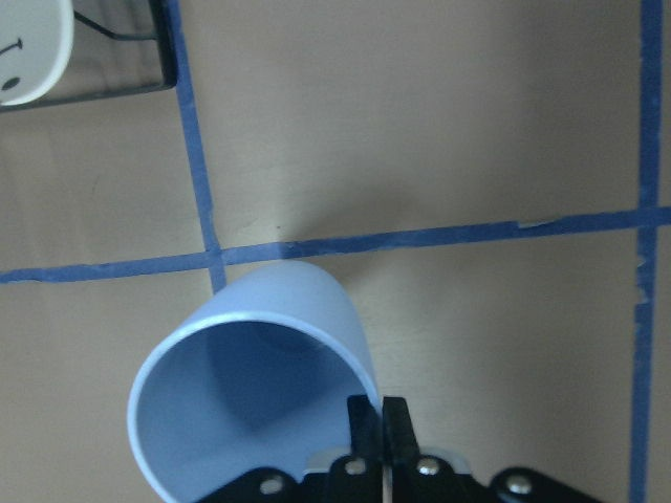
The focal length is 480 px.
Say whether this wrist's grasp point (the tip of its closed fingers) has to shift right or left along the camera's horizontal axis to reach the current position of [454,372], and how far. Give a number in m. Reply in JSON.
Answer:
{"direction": "right", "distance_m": 0.058}

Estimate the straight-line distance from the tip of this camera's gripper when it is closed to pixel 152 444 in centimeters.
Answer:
7.7

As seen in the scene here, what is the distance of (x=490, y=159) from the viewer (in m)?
0.27

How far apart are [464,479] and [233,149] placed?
0.22m

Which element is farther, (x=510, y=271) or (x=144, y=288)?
(x=144, y=288)

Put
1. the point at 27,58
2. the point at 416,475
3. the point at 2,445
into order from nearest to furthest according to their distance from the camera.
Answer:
the point at 416,475
the point at 27,58
the point at 2,445

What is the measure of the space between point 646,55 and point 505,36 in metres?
0.07

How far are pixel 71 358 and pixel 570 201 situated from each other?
0.33 metres

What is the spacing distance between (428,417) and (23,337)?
27.4 cm

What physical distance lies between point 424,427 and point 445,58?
219 mm

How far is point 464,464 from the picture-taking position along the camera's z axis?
125mm

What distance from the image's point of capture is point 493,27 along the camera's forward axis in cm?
25.3

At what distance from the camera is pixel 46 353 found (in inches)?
12.88

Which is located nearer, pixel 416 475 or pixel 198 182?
pixel 416 475

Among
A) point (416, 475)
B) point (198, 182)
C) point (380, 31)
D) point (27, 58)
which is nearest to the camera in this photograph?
point (416, 475)

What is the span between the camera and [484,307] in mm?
285

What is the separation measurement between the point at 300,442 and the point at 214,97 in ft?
0.63

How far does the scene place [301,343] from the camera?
10.62 inches

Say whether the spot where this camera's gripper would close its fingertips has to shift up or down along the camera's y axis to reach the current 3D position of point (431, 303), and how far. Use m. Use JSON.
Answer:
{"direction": "up", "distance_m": 0.027}

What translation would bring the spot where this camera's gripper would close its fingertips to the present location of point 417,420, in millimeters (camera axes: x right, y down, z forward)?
(37, 49, 145)

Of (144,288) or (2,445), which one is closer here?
(144,288)

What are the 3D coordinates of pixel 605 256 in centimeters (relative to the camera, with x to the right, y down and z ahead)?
(14.8, 0.3, 27.1)

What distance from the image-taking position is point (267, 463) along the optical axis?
7.42 inches

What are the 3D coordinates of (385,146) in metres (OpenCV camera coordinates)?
(0.025, -0.059, 0.273)

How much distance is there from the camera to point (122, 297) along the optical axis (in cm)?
31.2

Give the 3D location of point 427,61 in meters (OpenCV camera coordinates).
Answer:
(0.047, -0.102, 0.260)

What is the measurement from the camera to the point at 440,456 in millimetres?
121
